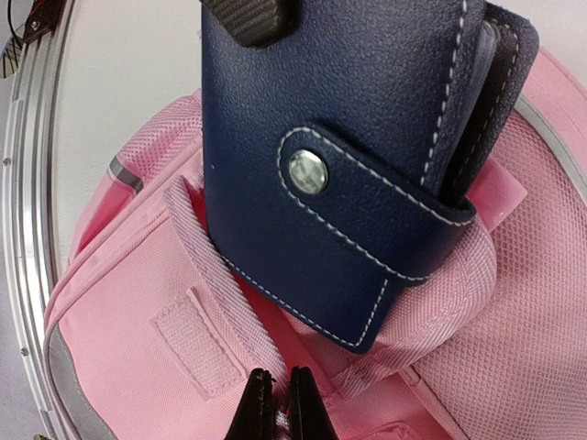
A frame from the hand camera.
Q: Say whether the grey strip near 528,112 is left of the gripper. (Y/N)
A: N
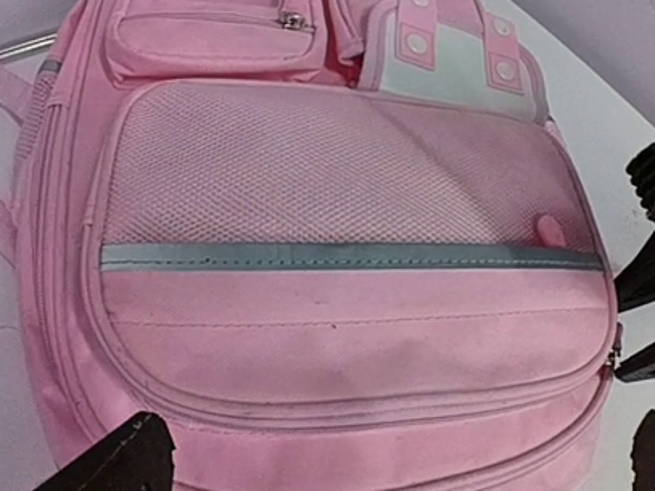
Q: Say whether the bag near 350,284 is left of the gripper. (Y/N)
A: Y
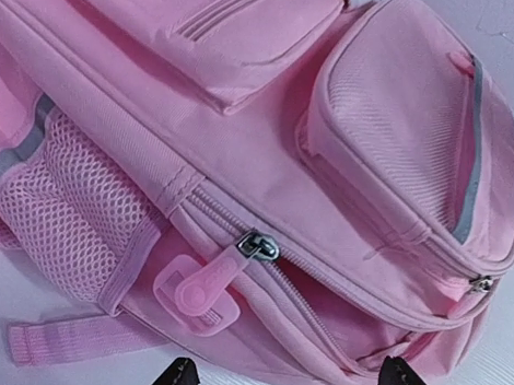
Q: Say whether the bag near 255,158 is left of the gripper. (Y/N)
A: Y
